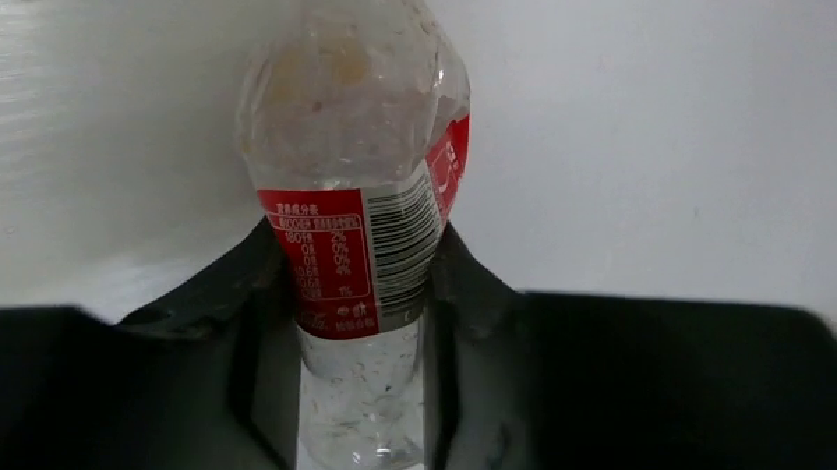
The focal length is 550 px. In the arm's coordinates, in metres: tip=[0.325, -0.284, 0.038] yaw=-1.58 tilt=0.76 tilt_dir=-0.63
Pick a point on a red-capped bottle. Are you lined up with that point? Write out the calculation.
Red-capped bottle: at (350, 127)
Spot straight below the gripper: (334, 193)
Gap right in the image: about -0.020 m (measured in the arm's xy plane; from this camera angle, the point appears right of the landing spot)
Gap up in the image: about 0.036 m
Image right, in the arm's axes = (cos(yaw), sin(yaw)) = (cos(-1.58), sin(-1.58)) = (-0.009, -1.000)
Image up, in the arm's axes = (-sin(yaw), cos(yaw)) = (1.000, -0.009)
Move = gap right * image right + gap up * image up = -0.020 * (-0.009, -1.000) + 0.036 * (1.000, -0.009) = (0.036, 0.020) m
Target = tip + move = (0.325, -0.284) + (0.036, 0.020) = (0.361, -0.264) m
Distance to move = sqrt(0.036^2 + 0.020^2) = 0.041 m
Lined up (within 0.02 m)? 0.041 >= 0.02, so no
